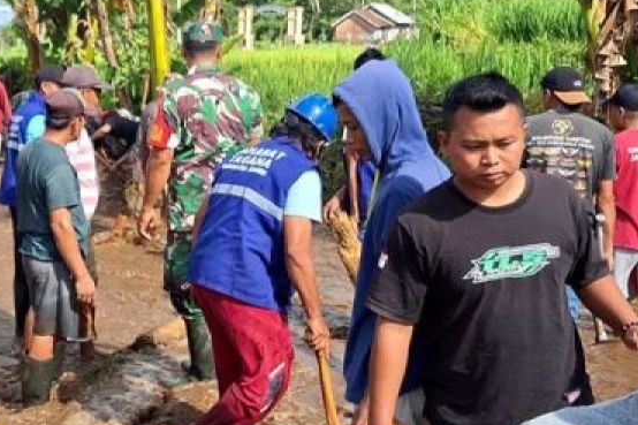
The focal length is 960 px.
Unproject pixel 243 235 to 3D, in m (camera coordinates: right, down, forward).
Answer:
(-0.32, 0.10, 4.02)

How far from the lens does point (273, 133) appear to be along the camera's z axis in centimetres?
437

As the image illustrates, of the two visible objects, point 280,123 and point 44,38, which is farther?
point 44,38

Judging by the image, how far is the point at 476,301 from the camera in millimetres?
2682

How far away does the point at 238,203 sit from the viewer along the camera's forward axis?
403cm

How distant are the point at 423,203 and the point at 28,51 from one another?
1451cm

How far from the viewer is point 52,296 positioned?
16.7 feet

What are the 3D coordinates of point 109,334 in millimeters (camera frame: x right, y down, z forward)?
(-1550, 910, 7028)

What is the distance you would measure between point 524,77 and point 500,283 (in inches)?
379

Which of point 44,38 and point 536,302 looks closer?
point 536,302

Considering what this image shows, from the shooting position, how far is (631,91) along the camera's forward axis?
647 centimetres

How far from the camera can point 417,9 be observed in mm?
15091

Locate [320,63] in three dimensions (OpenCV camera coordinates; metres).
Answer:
(0.01, -2.31, 15.05)

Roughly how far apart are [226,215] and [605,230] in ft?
8.75

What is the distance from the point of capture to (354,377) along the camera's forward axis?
313 cm

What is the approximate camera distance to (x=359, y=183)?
703 centimetres

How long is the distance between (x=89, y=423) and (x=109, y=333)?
84.4 inches

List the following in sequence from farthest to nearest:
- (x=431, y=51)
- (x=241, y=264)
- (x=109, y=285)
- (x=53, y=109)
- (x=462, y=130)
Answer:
(x=431, y=51) → (x=109, y=285) → (x=53, y=109) → (x=241, y=264) → (x=462, y=130)

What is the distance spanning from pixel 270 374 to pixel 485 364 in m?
1.54

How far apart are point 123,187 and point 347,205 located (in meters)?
4.47

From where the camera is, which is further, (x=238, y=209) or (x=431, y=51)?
(x=431, y=51)

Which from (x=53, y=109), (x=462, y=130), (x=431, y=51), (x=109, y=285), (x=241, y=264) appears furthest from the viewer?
(x=431, y=51)

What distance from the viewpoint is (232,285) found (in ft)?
13.2
